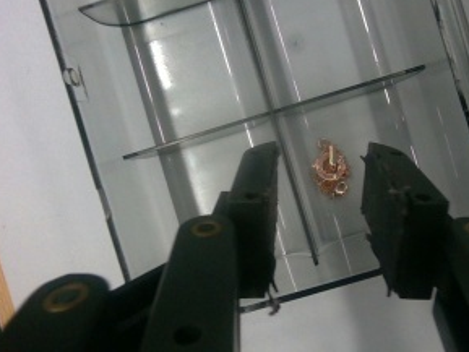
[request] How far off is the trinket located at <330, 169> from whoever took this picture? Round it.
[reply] Estimated at 0.15 meters.
